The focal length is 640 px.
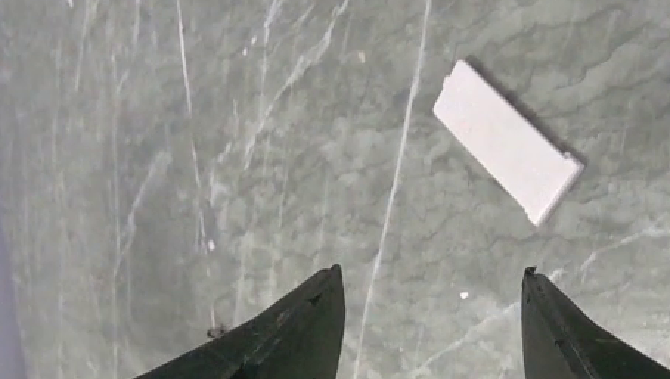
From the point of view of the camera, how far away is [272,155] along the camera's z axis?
33.7 centimetres

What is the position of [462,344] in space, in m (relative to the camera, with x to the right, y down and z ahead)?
(0.050, 0.060, 0.244)

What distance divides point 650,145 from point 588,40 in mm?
38

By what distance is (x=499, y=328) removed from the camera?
228 mm

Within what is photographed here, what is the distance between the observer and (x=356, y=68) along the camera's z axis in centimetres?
27.5

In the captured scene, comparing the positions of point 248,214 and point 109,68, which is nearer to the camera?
point 248,214

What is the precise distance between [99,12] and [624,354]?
0.48 metres

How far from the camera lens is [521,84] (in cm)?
20.8

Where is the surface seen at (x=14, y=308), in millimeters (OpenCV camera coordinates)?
(-376, 144, 840)

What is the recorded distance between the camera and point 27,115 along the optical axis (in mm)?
674

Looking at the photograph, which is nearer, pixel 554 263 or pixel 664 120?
pixel 664 120

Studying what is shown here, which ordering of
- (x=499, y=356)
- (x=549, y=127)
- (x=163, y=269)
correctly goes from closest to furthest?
(x=549, y=127)
(x=499, y=356)
(x=163, y=269)

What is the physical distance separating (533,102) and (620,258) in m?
0.06

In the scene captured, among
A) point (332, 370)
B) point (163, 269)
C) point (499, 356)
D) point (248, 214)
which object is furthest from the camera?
point (163, 269)

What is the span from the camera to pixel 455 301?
244mm

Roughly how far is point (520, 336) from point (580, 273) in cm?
3.7

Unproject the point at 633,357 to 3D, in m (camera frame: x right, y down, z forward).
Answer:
(0.043, 0.024, 0.086)

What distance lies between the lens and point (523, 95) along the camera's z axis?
8.20 inches

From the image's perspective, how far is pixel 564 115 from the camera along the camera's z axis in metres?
0.20

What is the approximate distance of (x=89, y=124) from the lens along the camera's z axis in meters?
0.54

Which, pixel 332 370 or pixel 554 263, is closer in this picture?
pixel 332 370

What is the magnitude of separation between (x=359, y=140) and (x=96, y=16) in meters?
0.30

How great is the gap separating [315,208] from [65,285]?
1.387ft
